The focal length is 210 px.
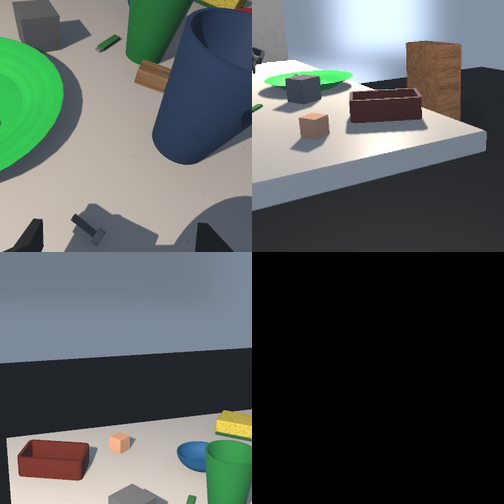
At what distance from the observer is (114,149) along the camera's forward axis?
0.200 metres

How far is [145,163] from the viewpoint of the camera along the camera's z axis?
19.8 cm

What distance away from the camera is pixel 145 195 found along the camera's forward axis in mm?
179

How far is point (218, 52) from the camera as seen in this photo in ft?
0.607

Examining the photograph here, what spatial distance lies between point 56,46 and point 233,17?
20.0cm

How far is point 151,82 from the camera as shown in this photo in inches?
10.16

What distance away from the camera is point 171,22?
0.243 metres

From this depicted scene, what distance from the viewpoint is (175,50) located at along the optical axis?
33.0 cm

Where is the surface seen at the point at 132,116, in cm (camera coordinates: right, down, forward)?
(0.6, -1.0, 23.1)

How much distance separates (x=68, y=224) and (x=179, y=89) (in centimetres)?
12.5

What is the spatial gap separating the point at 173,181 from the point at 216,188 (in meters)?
0.038

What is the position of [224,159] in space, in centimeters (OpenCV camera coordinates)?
(9.4, 3.3, 22.0)

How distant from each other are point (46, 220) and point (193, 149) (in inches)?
4.97

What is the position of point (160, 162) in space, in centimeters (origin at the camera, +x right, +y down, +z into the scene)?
(3.1, 3.4, 20.2)

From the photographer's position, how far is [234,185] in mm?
203

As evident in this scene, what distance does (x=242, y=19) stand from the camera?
167mm
